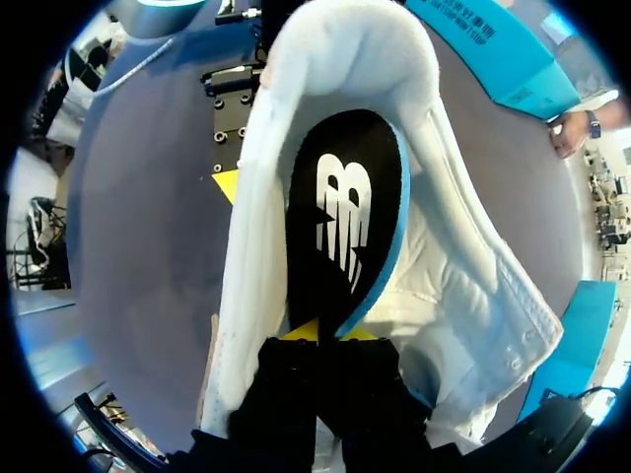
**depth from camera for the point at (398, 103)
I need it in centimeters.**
Approximately 6.1 centimeters

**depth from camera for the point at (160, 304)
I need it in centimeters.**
Approximately 12.3 centimeters

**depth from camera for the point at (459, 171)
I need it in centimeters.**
Approximately 6.4 centimeters

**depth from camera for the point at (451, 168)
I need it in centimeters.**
Approximately 6.5 centimeters

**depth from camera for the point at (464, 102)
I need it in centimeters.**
Approximately 16.5 centimeters

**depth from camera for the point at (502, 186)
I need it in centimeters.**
Approximately 16.5 centimeters

